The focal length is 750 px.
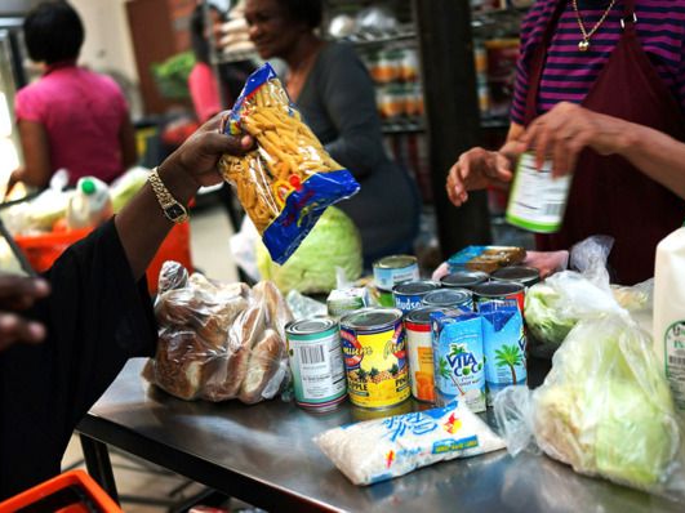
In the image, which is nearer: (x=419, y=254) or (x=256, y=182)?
(x=256, y=182)

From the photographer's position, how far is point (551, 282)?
4.35ft

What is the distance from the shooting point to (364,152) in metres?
2.53

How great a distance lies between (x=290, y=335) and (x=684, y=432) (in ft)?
2.02

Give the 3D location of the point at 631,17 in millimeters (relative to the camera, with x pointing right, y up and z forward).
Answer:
(588, 487, 1531)

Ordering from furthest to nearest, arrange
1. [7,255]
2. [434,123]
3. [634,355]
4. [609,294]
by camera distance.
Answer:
1. [7,255]
2. [434,123]
3. [609,294]
4. [634,355]

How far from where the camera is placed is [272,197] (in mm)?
1284

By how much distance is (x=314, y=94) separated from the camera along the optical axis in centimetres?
260

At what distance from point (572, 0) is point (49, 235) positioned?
1643 millimetres

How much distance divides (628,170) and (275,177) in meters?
0.80

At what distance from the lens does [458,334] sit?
45.7 inches

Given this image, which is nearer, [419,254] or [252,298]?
[252,298]

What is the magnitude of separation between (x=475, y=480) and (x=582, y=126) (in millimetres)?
603

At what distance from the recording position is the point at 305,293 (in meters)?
2.02

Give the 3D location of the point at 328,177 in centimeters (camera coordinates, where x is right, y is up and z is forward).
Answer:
(-2, 13, 124)

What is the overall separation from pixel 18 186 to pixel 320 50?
11.3 feet

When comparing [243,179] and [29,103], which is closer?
[243,179]

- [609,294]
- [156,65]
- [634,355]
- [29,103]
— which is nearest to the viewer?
[634,355]

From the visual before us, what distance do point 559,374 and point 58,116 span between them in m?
2.87

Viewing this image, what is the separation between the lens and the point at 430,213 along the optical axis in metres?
3.85

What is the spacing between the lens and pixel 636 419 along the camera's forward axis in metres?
0.98

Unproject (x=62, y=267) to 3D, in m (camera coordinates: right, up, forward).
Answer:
(-0.50, -0.02, 1.33)

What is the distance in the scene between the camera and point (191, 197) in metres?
1.45
